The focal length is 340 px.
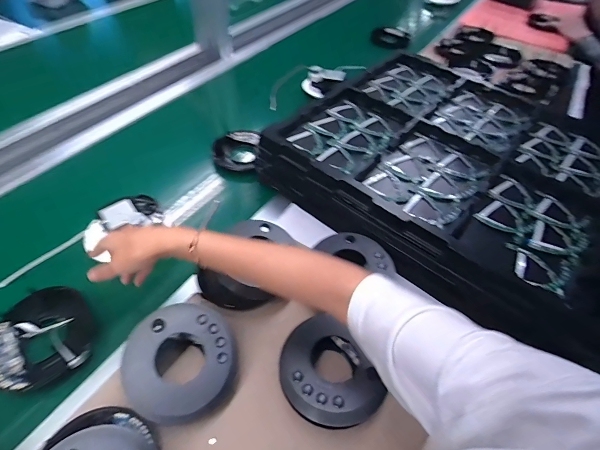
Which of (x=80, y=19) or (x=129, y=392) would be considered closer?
(x=129, y=392)

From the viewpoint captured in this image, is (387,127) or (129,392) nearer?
(129,392)

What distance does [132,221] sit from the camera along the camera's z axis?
48.9 centimetres

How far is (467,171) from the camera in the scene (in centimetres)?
59.5

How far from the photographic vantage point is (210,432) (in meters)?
0.384

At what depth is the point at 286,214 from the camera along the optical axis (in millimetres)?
625

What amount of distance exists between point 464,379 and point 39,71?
1.726 m

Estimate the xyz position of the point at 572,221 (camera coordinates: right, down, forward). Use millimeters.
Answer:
(414, -5, 532)

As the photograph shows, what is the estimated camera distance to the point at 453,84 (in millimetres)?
746

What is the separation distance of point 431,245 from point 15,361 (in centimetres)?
55.8

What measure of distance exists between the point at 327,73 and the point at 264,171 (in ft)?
1.178

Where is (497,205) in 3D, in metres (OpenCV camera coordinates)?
(0.309, -0.030, 0.545)

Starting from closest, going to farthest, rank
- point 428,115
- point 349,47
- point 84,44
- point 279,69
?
point 428,115, point 349,47, point 279,69, point 84,44

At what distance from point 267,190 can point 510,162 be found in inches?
16.66

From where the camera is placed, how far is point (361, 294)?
31.4 cm

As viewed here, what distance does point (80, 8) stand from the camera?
121.9cm

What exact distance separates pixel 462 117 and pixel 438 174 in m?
0.213

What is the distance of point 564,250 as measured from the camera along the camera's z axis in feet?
1.610

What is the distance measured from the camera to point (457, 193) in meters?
0.552

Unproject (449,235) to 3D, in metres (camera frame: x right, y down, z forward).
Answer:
(0.202, 0.015, 0.468)

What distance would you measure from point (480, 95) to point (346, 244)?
20.06 inches

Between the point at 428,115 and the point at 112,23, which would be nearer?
the point at 428,115

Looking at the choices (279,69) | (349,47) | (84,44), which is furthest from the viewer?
(84,44)
